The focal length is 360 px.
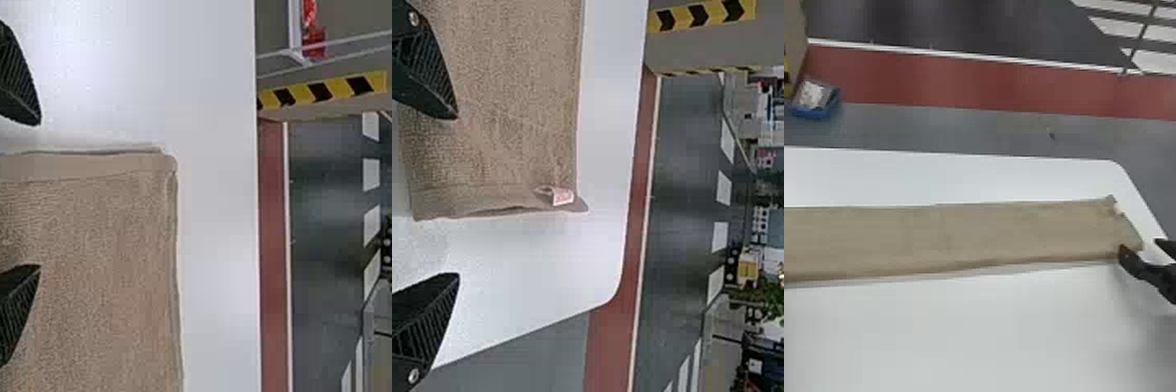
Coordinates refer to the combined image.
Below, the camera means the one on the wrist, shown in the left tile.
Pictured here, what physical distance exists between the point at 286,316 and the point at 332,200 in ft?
6.00

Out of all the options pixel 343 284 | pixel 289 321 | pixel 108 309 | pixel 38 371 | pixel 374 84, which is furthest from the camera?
pixel 343 284

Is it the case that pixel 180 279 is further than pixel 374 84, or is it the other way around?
pixel 374 84

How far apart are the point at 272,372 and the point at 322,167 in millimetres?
2200

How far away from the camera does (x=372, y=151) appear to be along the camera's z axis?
684.0 centimetres

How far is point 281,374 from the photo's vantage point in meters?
2.92

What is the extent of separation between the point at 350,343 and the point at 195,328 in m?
5.55

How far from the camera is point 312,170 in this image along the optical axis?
3.63m

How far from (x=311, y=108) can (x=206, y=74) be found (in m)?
2.01

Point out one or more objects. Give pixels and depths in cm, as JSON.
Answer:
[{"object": "towel", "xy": [95, 245], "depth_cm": 24.8}]

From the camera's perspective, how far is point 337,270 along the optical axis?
177.28 inches

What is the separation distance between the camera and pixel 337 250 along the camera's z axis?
177.46 inches

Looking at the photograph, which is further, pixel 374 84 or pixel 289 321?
pixel 289 321

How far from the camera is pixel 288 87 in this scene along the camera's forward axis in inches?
76.71

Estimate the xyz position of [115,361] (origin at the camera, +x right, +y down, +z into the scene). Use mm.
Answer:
(-62, 126, 265)

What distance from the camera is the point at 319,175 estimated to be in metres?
3.82

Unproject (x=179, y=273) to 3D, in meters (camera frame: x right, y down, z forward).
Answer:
(-0.017, 0.075, 0.343)

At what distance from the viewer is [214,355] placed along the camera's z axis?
400mm
